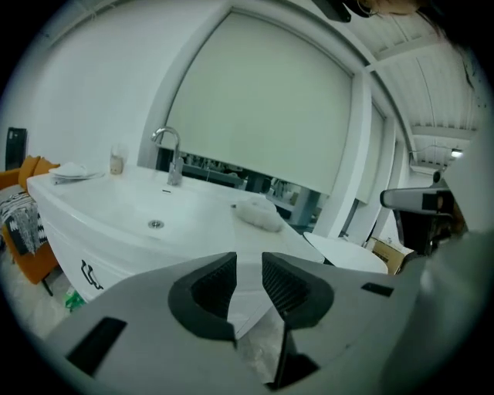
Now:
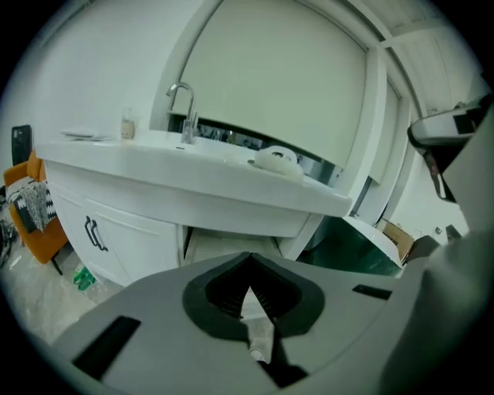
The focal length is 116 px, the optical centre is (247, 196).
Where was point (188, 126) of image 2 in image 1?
[174, 169]
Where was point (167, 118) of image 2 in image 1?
[156, 150]
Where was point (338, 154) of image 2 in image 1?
[324, 182]
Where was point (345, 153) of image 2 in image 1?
[331, 180]
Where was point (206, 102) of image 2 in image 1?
[195, 134]
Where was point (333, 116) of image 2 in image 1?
[319, 145]
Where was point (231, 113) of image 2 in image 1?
[218, 148]
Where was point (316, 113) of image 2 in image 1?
[301, 145]
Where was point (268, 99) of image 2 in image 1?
[255, 134]
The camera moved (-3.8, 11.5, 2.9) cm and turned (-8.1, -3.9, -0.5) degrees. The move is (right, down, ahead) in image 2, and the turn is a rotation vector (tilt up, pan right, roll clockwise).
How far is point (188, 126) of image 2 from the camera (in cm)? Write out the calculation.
Match in image 1: (174, 169)
Lens distortion: too large to triangulate
Estimated depth ≈ 42.3 cm
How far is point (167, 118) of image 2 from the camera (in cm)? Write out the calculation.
Match in image 1: (156, 150)
Lens distortion: too large to triangulate
Estimated depth ≈ 56.1 cm
